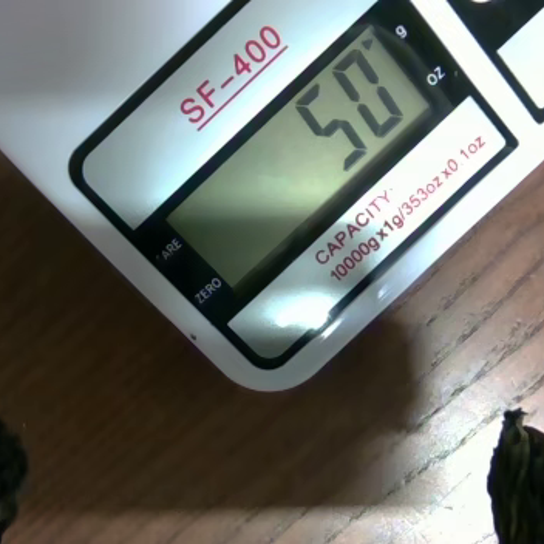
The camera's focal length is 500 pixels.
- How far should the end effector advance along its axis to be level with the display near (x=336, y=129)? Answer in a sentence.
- Moving straight along its axis, the tool tip reaches the level of the display near (x=336, y=129) after 2.7cm.
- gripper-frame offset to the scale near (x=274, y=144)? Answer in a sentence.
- Seen from the gripper's frame, the fingertips reach the scale near (x=274, y=144) by moving 0.3cm right, 5.3cm up and 2.5cm forward.
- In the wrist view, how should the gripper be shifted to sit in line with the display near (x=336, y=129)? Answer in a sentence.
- The gripper is lined up with the display near (x=336, y=129) once it moves 1.5cm right and 5.6cm up.
